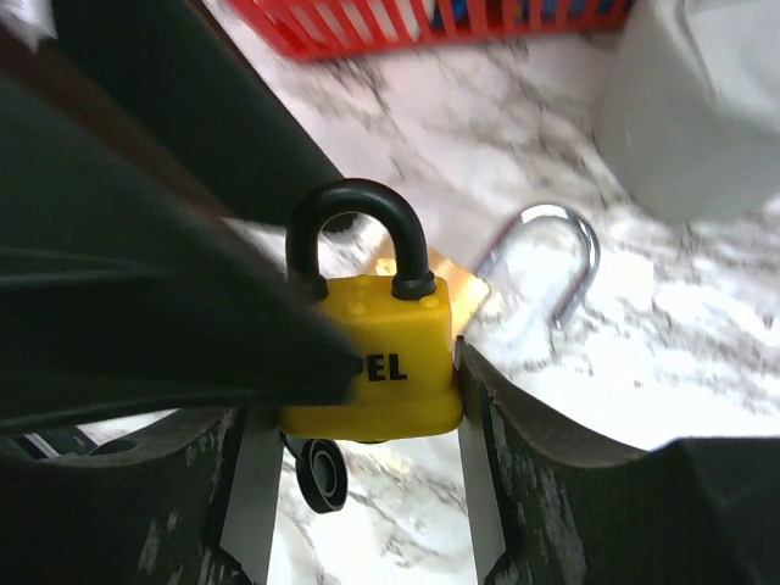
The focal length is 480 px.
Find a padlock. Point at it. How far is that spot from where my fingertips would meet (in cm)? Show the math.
Where the fingertips would meet: at (373, 358), depth: about 14.9 cm
Padlock: at (396, 317), depth: about 10.9 cm
Forward = object depth - fingertip depth = 10.9 - 14.9 = -4.0 cm
Right of the fingertips: about 0.7 cm
Down from the fingertips: about -1.5 cm
Distance = sqrt(forward^2 + right^2 + down^2) = sqrt((-4.0)^2 + 0.7^2 + (-1.5)^2) = 4.3 cm
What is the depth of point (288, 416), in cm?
12.1
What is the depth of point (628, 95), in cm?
20.5
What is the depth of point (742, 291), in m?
0.243
